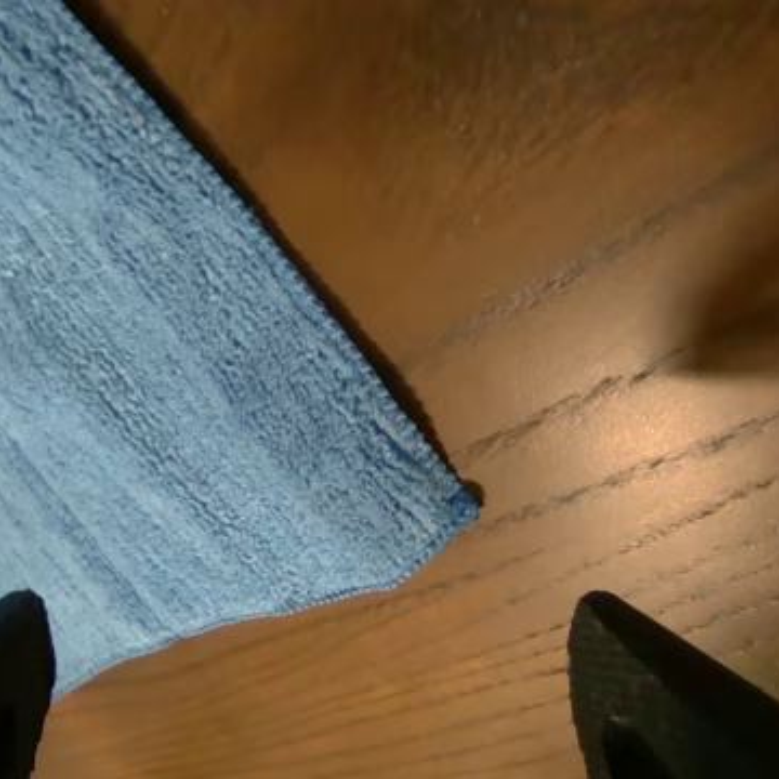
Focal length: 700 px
Please report the distance between the lens and the blue cloth located at (44, 347).
A: 12.8 centimetres
B: 19.9 centimetres
C: 30.8 centimetres
B
The blue cloth located at (44, 347) - right of the hand or not?
A: Yes
B: No
B
